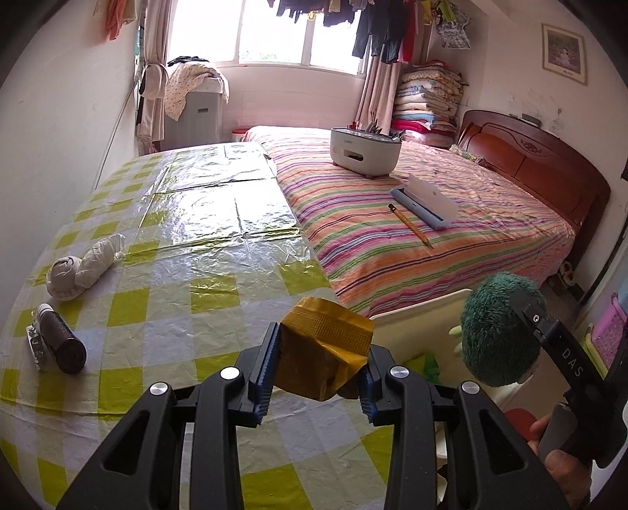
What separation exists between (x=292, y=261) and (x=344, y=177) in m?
0.384

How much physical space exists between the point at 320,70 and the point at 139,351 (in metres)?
2.927

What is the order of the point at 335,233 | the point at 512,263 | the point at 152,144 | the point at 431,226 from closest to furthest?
1. the point at 335,233
2. the point at 431,226
3. the point at 512,263
4. the point at 152,144

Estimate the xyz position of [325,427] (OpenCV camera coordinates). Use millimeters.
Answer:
(9, 127, 160)

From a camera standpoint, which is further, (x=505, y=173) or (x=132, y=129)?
(x=505, y=173)

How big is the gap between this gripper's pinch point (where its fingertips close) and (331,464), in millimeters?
114

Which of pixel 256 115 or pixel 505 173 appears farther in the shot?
pixel 256 115

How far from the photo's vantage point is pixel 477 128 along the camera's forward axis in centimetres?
169.4

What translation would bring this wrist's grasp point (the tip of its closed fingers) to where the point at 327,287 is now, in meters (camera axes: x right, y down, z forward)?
(0.016, -0.010, 0.156)

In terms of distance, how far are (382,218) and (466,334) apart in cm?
29.4

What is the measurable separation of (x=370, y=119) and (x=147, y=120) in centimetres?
229.8

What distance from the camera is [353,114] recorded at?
245.8cm

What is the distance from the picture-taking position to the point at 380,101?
220.4 cm

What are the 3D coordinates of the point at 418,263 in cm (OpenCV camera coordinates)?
(16.7, -0.5, 36.3)

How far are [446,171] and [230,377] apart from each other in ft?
4.042

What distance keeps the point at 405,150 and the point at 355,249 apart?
3.663 ft

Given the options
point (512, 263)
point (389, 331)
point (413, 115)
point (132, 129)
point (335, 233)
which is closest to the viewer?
point (389, 331)

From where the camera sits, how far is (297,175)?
0.606 meters

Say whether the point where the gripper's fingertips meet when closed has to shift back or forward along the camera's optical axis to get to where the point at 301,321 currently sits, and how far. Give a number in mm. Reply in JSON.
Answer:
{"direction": "back", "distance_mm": 31}

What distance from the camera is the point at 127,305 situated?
22.2 centimetres

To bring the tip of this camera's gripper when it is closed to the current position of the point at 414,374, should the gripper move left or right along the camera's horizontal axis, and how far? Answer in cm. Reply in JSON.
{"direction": "right", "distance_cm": 3.6}

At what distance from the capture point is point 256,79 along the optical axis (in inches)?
75.04

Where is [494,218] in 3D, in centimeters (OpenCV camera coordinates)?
(54.1, -14.4, 56.3)

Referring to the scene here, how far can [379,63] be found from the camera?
6.236ft

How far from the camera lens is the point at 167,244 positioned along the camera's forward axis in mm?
317

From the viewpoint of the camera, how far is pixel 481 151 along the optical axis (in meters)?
1.680

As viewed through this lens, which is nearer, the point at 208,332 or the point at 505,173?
the point at 208,332
